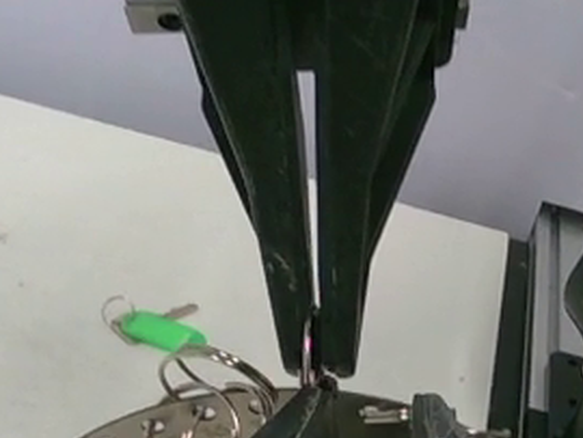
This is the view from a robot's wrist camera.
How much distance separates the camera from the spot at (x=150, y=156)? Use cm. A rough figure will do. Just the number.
68
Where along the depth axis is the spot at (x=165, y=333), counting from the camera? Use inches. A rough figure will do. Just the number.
19
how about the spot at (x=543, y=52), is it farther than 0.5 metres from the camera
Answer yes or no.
Yes.
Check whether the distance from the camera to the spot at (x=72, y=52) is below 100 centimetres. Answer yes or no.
Yes.
